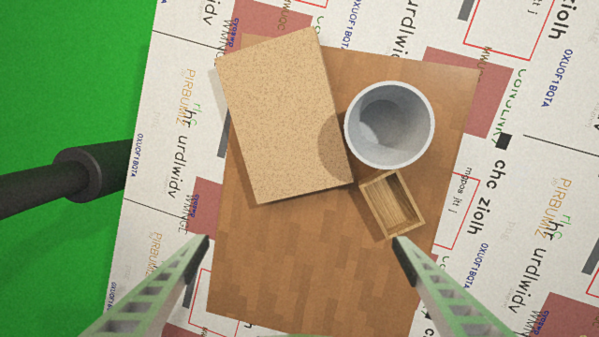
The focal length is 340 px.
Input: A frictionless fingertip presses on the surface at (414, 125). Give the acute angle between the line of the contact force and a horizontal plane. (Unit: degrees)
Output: 8
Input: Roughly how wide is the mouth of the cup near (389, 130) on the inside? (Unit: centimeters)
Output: 9
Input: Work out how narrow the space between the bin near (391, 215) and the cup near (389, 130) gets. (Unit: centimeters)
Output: 2
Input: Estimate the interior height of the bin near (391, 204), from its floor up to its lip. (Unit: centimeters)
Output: 3
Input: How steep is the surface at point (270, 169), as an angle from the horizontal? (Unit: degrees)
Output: 0
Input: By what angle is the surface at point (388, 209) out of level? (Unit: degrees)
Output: 0
